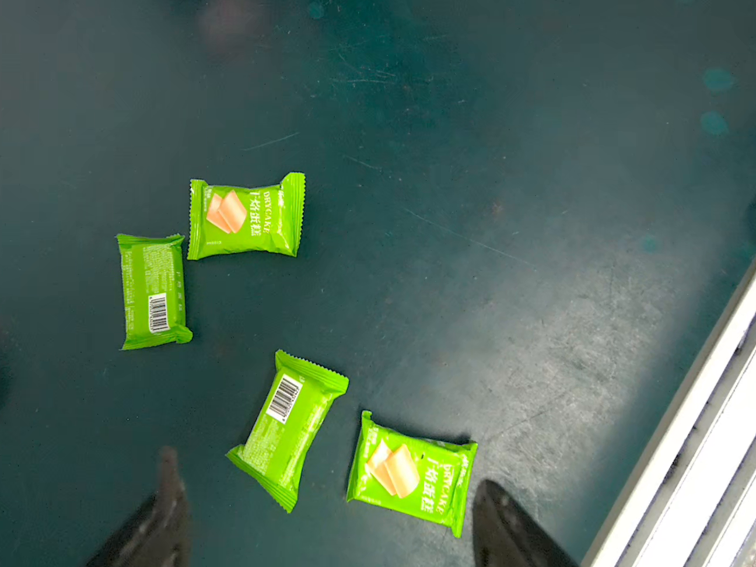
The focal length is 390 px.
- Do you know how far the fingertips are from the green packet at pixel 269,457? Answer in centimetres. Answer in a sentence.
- Measured at the fingertips, my distance to the green packet at pixel 269,457 is 17.0 centimeters.
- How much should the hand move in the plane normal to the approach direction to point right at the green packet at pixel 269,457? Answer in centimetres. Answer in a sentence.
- To center the green packet at pixel 269,457 on the tool axis, the gripper moves 3.9 centimeters left and 12.0 centimeters down.
